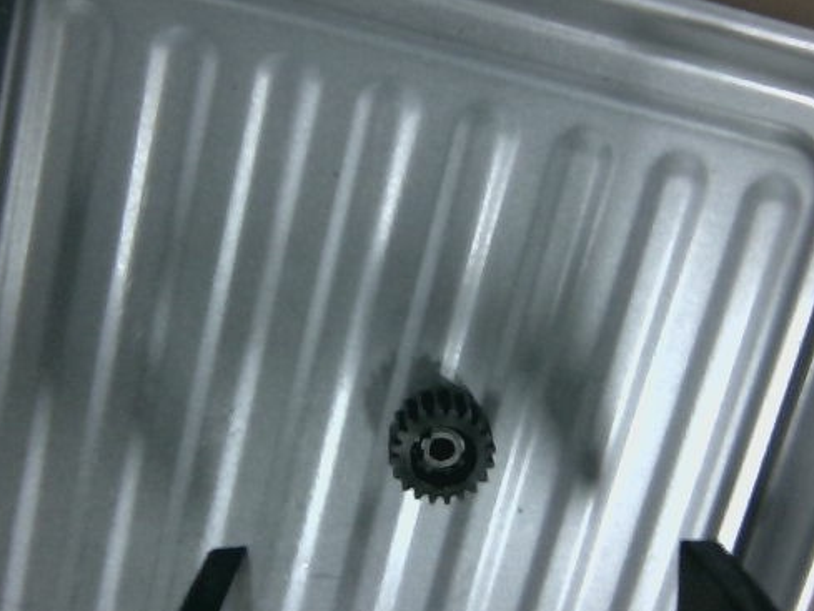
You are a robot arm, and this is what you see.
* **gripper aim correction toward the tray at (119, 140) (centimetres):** left by 6.8, up by 8.7
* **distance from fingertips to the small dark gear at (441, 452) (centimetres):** 2.5
